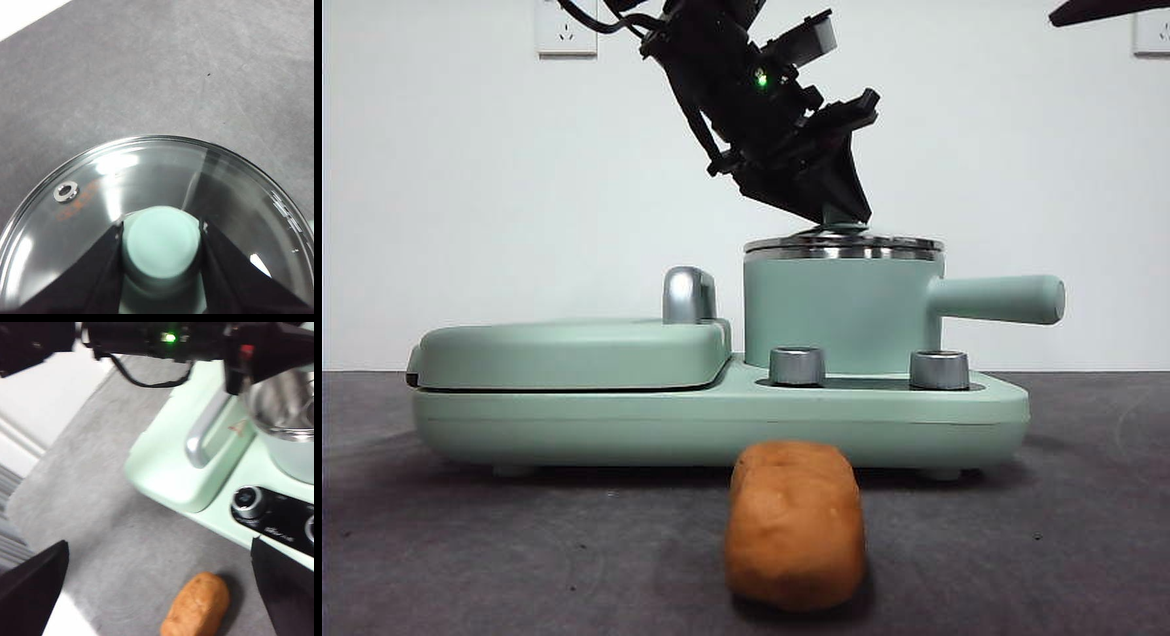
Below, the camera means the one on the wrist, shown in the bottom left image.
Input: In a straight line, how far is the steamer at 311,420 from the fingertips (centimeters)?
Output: 26.3 cm
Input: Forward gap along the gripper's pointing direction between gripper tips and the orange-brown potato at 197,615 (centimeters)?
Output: 13.7 cm
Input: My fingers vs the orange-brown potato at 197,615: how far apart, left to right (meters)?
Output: Right: 0.039 m
